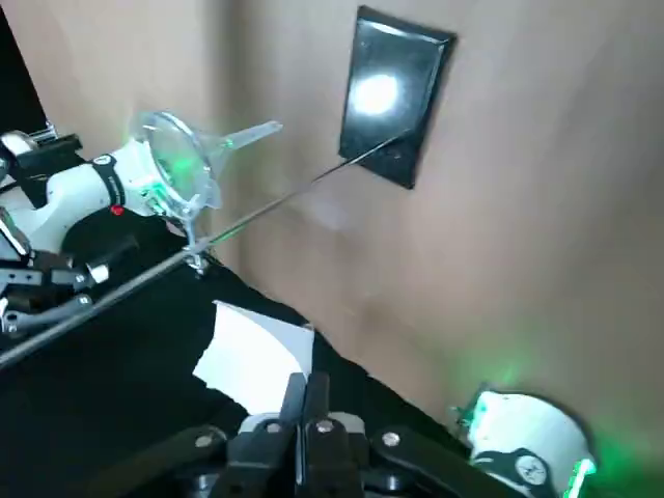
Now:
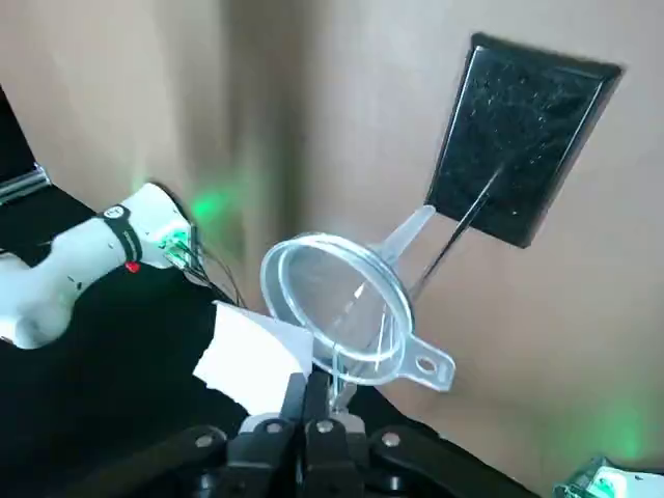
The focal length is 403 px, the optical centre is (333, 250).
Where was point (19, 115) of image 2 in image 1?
[33, 77]
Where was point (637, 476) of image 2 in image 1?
[506, 397]
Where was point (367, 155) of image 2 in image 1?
[296, 110]
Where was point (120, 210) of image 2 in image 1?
[108, 158]
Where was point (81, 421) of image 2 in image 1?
[62, 336]
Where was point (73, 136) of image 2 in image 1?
[76, 96]
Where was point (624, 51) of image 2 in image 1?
[456, 21]
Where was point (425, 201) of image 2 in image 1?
[337, 149]
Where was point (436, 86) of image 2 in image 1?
[338, 50]
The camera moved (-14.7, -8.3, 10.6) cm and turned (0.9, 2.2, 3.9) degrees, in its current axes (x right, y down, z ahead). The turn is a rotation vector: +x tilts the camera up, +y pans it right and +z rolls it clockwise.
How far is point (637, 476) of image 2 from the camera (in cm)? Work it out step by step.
In image 1: (506, 397)
Lens distortion: small
Corrected for the turn = (506, 397) rotated by (-0.9, -2.2, -3.9) degrees = (499, 390)
Disparity in x = 499 - 637 = -138 px
Pixels from centre = 499 - 333 = 166 px
Depth = (focal length * move right - pixels from centre * move ahead) / disparity = (403 * (-14.7) - 166 * 10.6) / (-138) = (-5924.1 - 1759.6) / (-138) = -7683.7 / (-138) = 55.7 cm
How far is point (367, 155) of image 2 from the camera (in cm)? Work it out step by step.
In image 1: (296, 110)
Lens distortion: small
Corrected for the turn = (296, 110) rotated by (-0.9, -2.2, -3.9) degrees = (271, 120)
Disparity in x = 271 - 367 = -96 px
Pixels from centre = 271 - 333 = -62 px
Depth = (focal length * move right - pixels from centre * move ahead) / disparity = (403 * (-14.7) - (-62) * 10.6) / (-96) = (-5924.1 - (-657.2)) / (-96) = -5266.9 / (-96) = 54.9 cm
